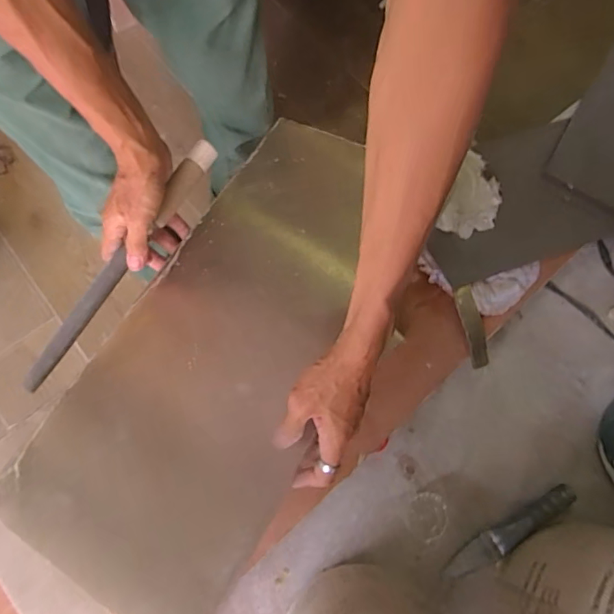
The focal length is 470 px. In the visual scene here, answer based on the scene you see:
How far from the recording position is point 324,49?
50.69 inches

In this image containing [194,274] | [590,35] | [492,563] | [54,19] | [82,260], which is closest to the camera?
[54,19]

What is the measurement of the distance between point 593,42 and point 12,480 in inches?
77.19

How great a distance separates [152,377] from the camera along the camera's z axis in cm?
47.7

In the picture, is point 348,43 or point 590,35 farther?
point 590,35

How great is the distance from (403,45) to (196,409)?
35.6 centimetres

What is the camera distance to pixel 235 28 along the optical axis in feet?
1.854

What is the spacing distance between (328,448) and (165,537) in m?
0.161

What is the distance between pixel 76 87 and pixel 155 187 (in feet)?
0.338

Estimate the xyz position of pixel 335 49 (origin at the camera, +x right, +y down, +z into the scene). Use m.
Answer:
(0.077, -0.702, 1.283)

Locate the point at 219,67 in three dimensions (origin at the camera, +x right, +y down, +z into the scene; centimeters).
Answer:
(-11.3, -30.8, 60.5)

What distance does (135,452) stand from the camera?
44.5cm

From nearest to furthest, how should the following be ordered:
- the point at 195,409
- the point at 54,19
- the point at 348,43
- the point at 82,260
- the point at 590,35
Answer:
1. the point at 54,19
2. the point at 195,409
3. the point at 82,260
4. the point at 348,43
5. the point at 590,35

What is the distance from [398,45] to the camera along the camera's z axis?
0.909 ft

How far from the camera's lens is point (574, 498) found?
24.73 inches

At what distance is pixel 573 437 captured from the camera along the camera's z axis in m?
0.685

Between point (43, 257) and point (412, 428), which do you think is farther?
point (43, 257)

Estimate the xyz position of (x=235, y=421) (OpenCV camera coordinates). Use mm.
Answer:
(-69, 111, 456)

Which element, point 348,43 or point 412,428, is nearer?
point 412,428

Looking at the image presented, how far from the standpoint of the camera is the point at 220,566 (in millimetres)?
398

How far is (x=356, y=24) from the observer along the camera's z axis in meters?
1.310

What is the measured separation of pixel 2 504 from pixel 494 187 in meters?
0.730

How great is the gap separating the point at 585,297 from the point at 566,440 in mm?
240
